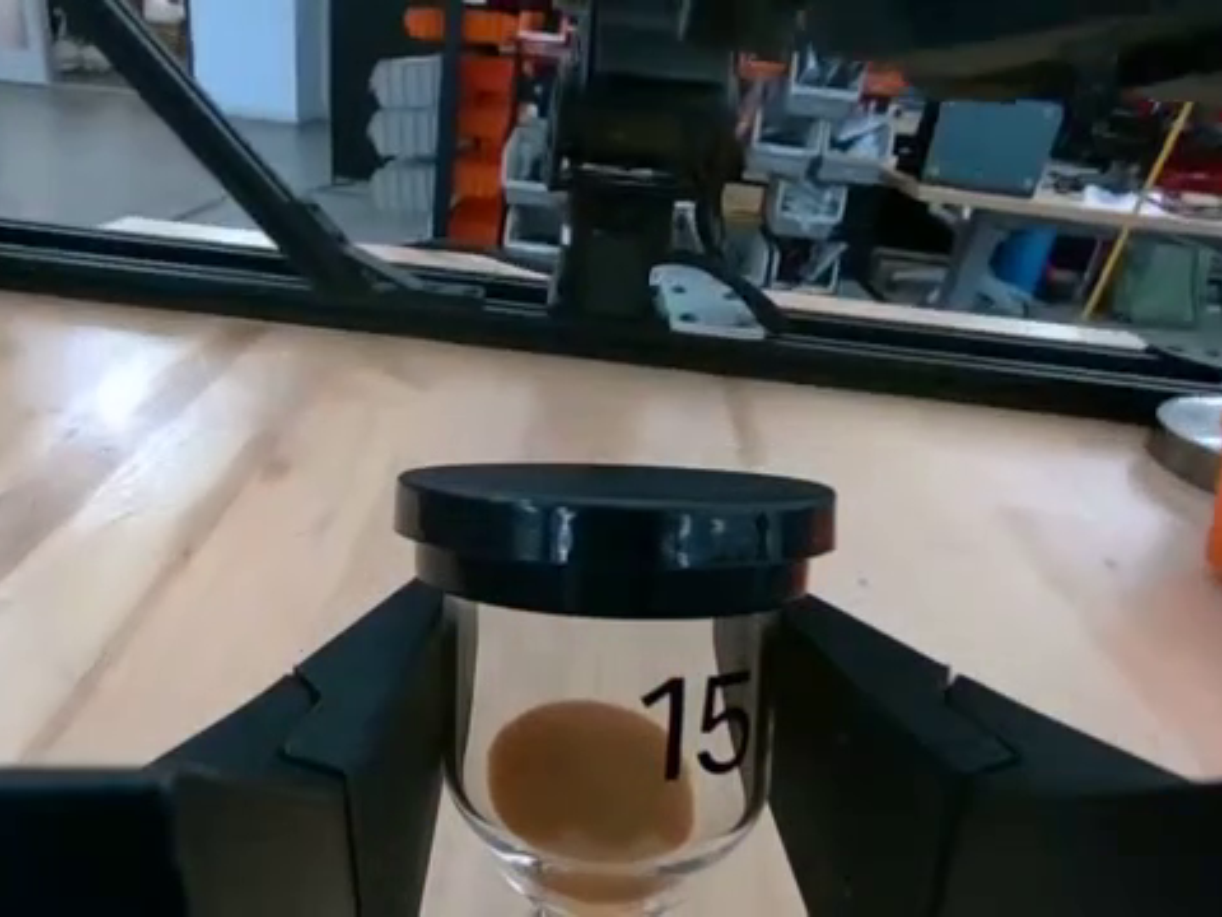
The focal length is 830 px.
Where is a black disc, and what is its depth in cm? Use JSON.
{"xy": [571, 538], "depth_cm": 7.7}
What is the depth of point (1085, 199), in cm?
184.1
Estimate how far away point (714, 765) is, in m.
0.082
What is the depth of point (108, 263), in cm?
45.0
